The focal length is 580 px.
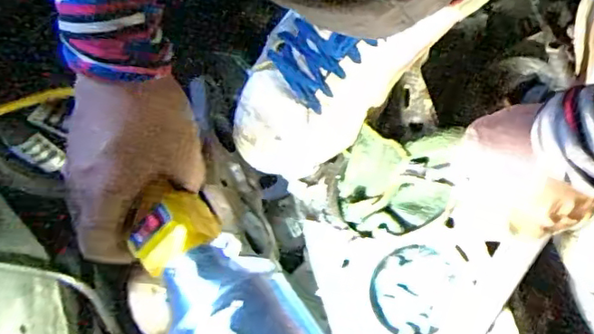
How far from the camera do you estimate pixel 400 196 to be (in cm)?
46.6

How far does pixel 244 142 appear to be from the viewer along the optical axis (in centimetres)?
47.6

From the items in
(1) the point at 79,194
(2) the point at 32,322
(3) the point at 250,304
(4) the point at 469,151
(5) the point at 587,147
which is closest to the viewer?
(5) the point at 587,147

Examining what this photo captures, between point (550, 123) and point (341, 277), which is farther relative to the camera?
point (341, 277)

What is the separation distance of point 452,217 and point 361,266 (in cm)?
8.6

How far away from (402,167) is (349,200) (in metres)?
0.057

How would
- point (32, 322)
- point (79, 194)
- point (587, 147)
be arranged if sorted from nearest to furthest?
point (587, 147)
point (79, 194)
point (32, 322)

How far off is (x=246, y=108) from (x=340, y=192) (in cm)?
10.4

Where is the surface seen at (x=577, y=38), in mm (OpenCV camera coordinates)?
(257, -119, 488)

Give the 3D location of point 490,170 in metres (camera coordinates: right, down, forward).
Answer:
(0.154, 0.003, 0.438)

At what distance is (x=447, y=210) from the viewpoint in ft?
1.475

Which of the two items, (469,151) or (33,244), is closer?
(469,151)

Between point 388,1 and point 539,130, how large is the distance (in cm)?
13.5

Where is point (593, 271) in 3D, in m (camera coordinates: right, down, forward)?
(0.251, 0.091, 0.452)

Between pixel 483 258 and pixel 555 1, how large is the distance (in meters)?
0.301

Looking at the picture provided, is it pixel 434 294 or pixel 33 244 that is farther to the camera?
pixel 33 244

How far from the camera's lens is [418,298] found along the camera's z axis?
48.1cm

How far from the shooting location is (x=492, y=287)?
42.9 centimetres

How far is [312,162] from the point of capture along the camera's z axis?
481 millimetres

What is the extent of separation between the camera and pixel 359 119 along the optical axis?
46.3cm

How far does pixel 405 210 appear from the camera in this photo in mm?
463

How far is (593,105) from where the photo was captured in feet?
0.785

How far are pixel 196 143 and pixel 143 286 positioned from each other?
13.5cm
